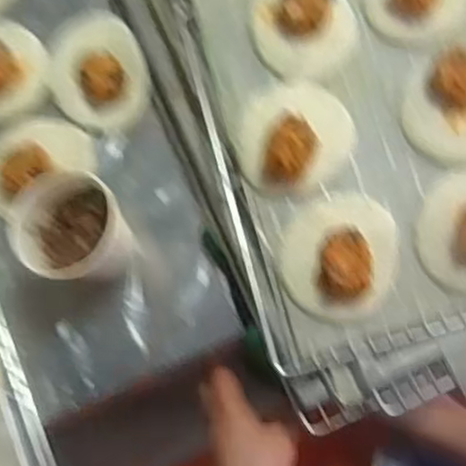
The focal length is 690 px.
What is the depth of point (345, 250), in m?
0.474
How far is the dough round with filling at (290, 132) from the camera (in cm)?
51.0
